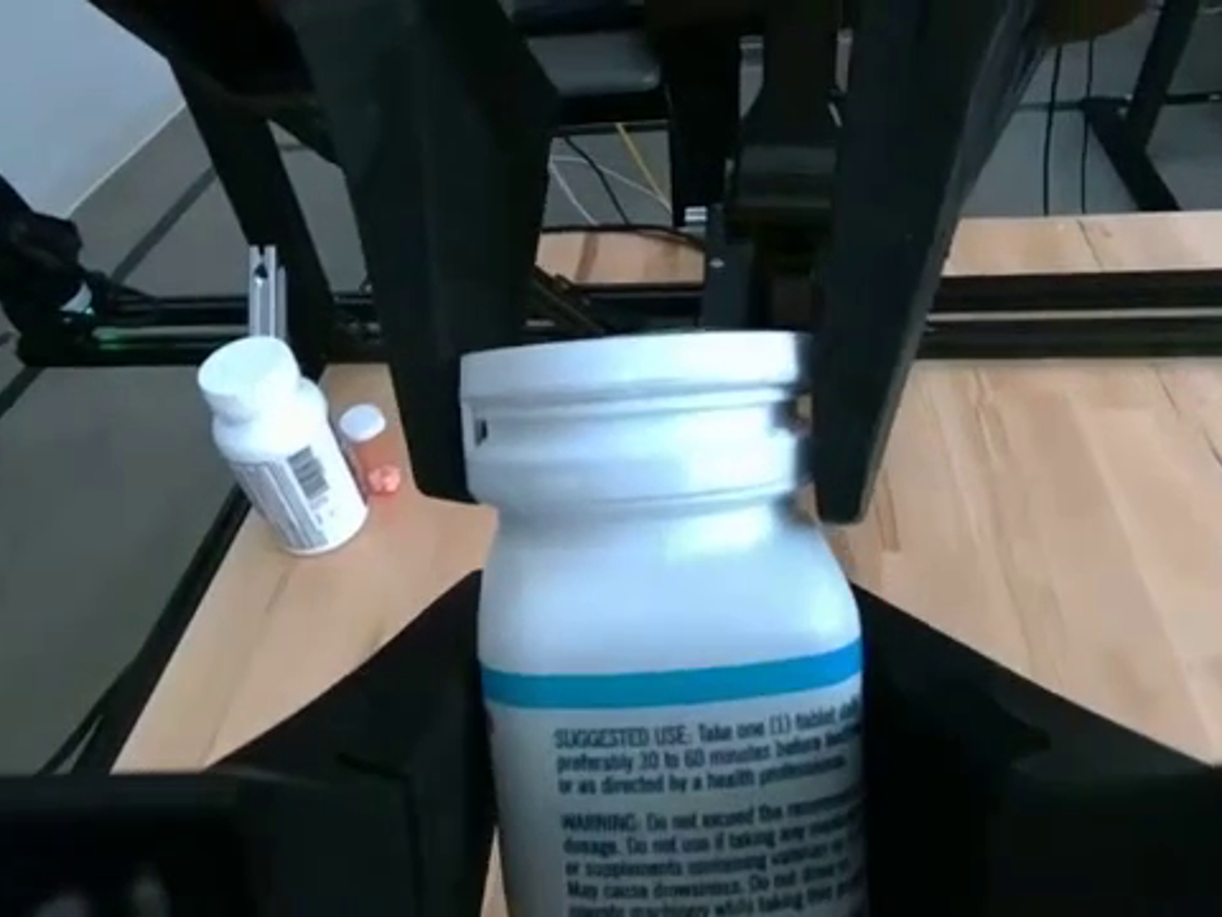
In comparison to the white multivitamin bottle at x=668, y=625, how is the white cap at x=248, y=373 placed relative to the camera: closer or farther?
farther
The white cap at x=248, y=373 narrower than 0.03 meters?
No.
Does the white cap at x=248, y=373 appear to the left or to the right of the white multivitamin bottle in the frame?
left
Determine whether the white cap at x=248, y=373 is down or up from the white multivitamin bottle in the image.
up
